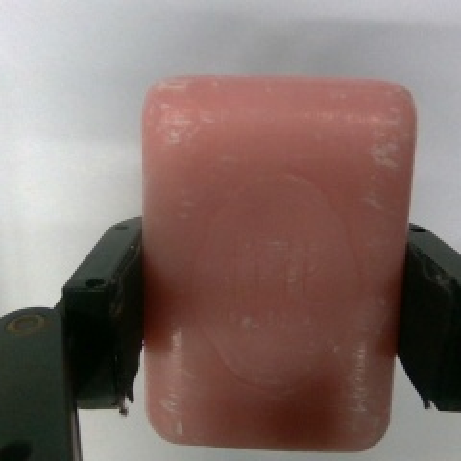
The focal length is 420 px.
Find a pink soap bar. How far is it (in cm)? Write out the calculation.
Position in the image: (277, 152)
Endpoints: (145, 264), (402, 264)
Apparent size = 402 - 145 = 257 px
Real size ~ 4.9 cm
Depth = focal length * real size / apparent size = 420 * 4.9 / 257 = 8.0 cm
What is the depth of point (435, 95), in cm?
14.7
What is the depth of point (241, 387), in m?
0.082
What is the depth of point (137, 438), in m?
0.181
